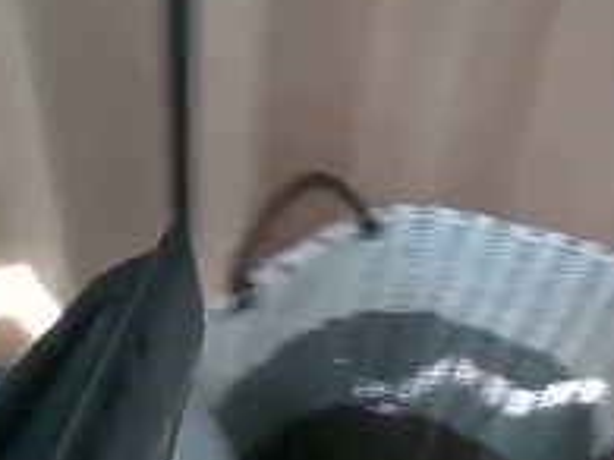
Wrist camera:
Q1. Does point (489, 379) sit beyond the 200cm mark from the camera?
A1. no

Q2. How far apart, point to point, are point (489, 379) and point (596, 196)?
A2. They're about 22.1cm apart.

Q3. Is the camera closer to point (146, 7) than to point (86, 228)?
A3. yes

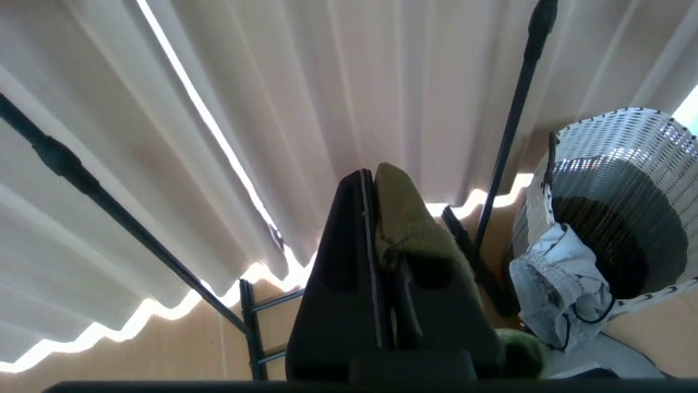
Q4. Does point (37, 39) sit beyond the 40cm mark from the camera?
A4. yes

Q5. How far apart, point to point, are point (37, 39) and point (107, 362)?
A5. They're about 103.6cm apart.

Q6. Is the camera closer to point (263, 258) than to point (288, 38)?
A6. no

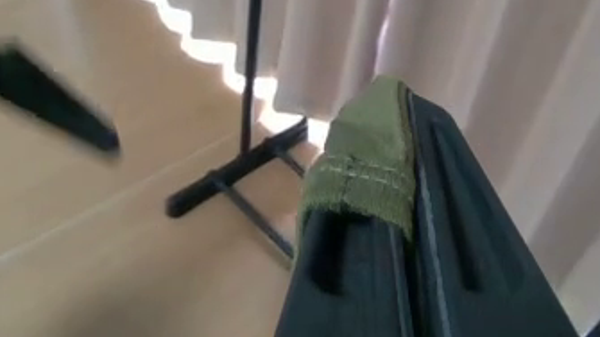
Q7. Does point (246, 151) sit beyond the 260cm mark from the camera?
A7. no

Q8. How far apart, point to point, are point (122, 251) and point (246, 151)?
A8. They're about 32.3cm apart.

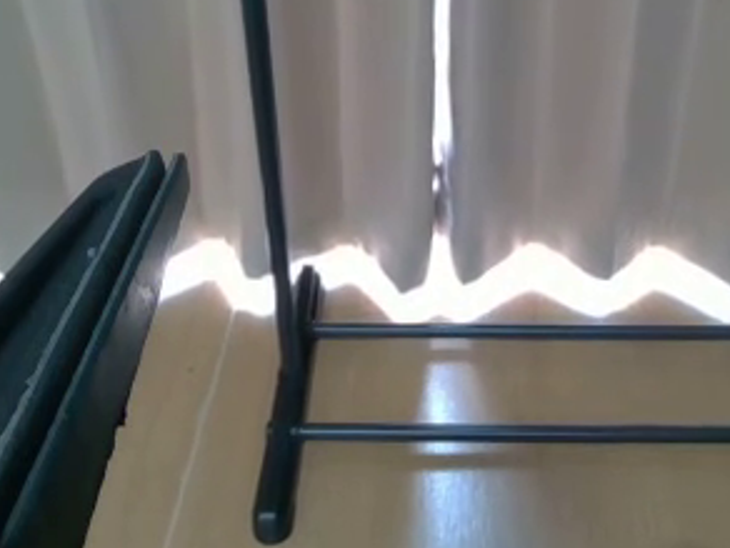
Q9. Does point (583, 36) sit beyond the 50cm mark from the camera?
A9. yes

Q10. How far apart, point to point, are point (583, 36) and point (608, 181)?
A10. They're about 19.4cm apart.

